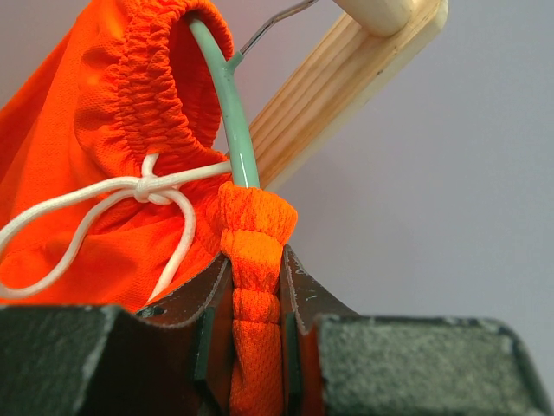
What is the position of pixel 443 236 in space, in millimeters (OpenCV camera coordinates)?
(204, 32, 409)

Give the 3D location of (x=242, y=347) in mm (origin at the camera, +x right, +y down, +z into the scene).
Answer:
(-10, 43, 107)

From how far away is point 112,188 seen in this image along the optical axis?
195 mm

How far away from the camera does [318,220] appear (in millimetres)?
434

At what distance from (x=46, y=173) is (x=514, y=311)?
554 mm

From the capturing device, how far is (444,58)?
0.315 meters

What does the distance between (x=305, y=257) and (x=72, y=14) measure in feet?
1.234

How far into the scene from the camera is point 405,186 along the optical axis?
0.385m

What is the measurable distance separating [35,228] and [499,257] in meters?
0.478

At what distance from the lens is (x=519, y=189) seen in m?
0.360

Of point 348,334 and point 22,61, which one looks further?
point 22,61

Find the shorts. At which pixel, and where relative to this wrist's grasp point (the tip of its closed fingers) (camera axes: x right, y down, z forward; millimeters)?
(255, 234), offset (-2, -9, -21)

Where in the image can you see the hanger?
[232,113]

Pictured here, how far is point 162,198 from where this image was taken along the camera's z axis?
194 mm

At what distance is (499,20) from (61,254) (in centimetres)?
39.6

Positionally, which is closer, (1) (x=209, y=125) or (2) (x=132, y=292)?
(2) (x=132, y=292)

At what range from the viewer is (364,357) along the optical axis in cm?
3.1

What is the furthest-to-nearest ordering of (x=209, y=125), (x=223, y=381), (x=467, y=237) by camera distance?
1. (x=467, y=237)
2. (x=209, y=125)
3. (x=223, y=381)

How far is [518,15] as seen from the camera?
0.288 metres
